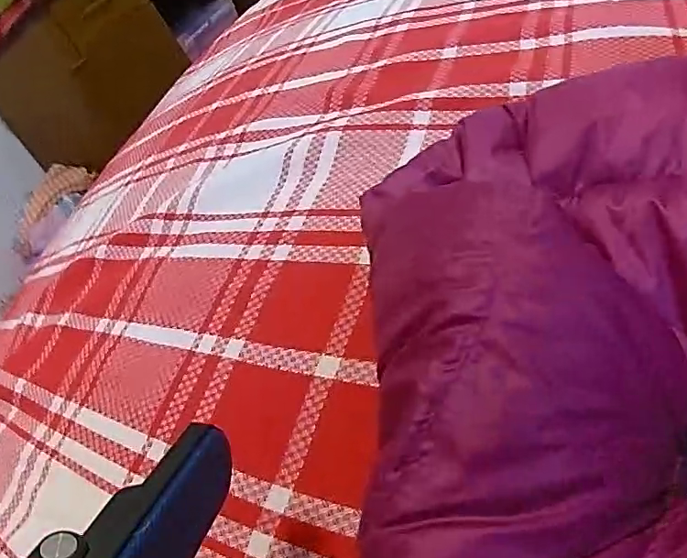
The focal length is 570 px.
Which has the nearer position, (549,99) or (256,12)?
(549,99)

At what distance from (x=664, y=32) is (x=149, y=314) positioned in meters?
0.233

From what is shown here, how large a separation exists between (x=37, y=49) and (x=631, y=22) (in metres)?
1.443

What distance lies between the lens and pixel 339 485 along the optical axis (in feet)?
0.424

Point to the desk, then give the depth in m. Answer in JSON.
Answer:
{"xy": [113, 62], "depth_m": 1.294}

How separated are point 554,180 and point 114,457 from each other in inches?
6.26

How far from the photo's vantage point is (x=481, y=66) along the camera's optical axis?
22.1cm

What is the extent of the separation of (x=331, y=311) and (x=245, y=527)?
67 millimetres

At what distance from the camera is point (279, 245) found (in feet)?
0.657

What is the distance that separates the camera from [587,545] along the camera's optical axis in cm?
7.7

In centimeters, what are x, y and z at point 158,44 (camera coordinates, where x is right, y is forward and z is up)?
(-53.0, 139.5, 62.2)

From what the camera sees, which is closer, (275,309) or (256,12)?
(275,309)

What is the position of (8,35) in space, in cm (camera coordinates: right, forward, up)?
(-91.8, 120.2, 61.2)

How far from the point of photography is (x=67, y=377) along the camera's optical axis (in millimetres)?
217

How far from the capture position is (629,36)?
19.1 centimetres

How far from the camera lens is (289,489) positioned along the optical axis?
0.443ft

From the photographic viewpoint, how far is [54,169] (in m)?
1.463

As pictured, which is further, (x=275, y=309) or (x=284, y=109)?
(x=284, y=109)
